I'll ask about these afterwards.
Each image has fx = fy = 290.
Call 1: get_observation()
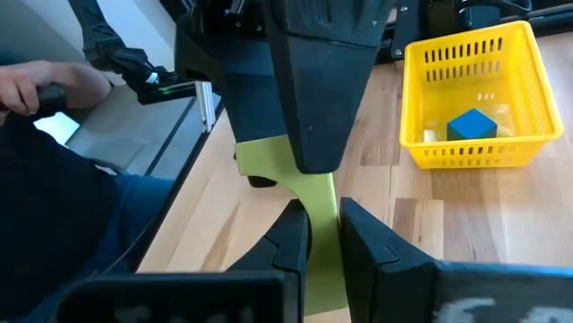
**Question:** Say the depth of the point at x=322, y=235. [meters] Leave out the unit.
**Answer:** 0.095

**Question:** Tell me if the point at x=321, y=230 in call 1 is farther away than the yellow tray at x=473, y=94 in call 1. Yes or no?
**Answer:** No

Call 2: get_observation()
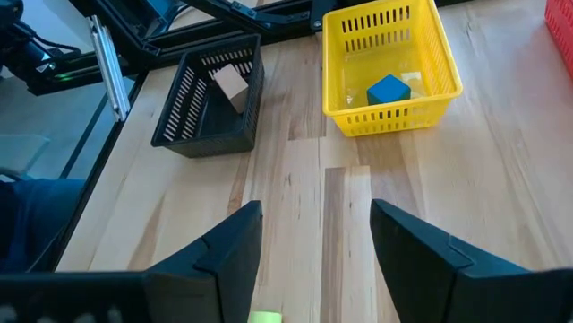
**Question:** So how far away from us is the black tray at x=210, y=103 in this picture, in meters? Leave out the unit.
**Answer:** 0.404

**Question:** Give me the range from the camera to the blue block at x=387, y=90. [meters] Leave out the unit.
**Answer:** 0.284

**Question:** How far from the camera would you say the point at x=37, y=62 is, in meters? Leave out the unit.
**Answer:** 0.543

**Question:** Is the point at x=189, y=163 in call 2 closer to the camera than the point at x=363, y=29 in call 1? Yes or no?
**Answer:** No

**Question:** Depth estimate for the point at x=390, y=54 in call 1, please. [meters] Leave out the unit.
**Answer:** 0.410

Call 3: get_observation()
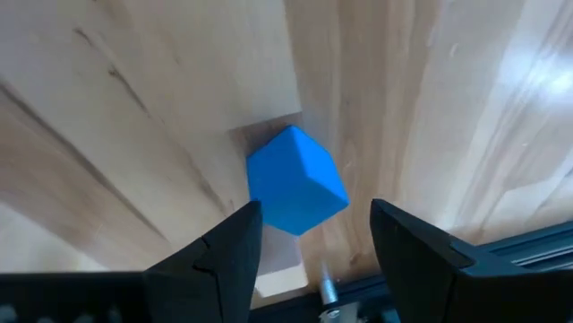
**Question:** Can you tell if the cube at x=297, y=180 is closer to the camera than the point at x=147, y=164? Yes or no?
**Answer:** Yes

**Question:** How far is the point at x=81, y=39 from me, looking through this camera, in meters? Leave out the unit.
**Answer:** 0.087

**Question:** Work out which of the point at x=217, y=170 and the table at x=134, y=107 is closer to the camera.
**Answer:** table at x=134, y=107

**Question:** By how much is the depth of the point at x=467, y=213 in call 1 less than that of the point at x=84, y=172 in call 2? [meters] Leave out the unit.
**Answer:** 1.544

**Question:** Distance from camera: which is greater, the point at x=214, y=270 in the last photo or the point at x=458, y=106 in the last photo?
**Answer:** point at x=458, y=106 in the last photo

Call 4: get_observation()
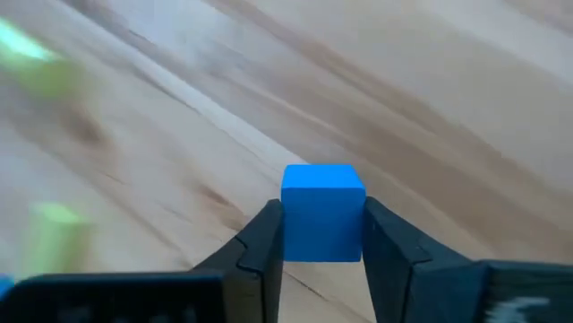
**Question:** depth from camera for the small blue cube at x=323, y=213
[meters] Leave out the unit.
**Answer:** 0.104

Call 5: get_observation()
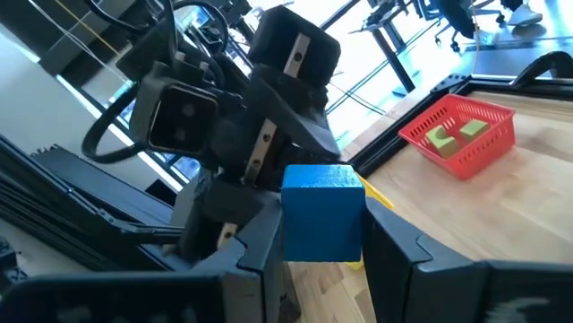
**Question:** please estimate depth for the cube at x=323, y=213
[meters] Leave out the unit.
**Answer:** 0.103

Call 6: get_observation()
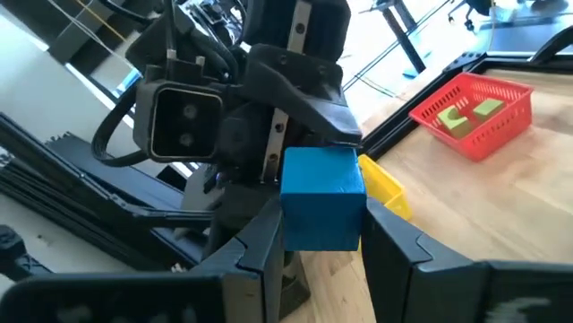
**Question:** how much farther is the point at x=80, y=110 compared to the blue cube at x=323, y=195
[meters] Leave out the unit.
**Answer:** 2.982

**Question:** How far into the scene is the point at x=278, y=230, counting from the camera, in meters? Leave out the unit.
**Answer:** 0.085

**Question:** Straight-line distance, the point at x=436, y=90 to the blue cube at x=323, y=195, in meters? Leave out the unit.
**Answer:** 0.616

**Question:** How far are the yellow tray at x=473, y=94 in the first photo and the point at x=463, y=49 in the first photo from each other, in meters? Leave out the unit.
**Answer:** 0.051

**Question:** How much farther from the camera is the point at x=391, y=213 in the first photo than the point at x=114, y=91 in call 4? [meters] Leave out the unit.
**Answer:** 0.102

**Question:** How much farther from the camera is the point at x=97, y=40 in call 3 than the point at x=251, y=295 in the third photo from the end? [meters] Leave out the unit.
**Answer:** 0.027

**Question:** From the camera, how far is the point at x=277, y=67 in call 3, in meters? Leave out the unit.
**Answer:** 0.107

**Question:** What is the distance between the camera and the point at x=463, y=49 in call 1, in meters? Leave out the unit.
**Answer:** 0.322

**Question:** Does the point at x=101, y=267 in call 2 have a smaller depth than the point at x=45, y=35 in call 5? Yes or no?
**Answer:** Yes

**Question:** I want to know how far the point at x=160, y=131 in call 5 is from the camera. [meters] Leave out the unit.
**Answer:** 0.189

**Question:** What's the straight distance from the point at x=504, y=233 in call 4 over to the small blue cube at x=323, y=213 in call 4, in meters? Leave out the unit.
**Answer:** 0.089

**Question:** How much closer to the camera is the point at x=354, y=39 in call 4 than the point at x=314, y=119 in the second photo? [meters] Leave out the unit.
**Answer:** 0.195

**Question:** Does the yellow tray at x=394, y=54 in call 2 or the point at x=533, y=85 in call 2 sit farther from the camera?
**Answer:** yellow tray at x=394, y=54 in call 2

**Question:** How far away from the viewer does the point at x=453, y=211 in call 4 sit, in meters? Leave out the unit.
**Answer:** 0.135

